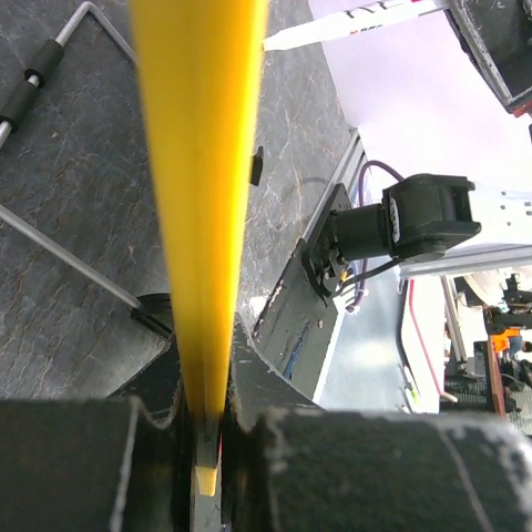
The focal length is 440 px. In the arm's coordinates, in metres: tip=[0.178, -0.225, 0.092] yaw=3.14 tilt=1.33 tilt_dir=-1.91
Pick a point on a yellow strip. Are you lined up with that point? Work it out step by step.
Yellow strip: pixel (198, 49)
Spot straight below the gripper: (51, 344)
Error right in the picture ≈ -0.095 m, ignoring height (the point only appears right of the landing spot because of the viewpoint)
Error up in the picture ≈ 0.002 m
Picture right, in the arm's axes = (cos(yaw), sin(yaw)) = (cos(3.14), sin(3.14)) = (-1.000, 0.002)
Picture up, in the arm's axes = (-sin(yaw), cos(yaw)) = (-0.002, -1.000)
Move = error right × picture right + error up × picture up = -0.095 × (-1.000, 0.002) + 0.002 × (-0.002, -1.000) = (0.095, -0.002) m
Goal = tip + move = (0.178, -0.225) + (0.095, -0.002) = (0.273, -0.227) m
Length of the move = √(0.095² + (-0.002)²) = 0.095 m
Lined up (within 0.02 m)? 0.095 ≥ 0.02, so no
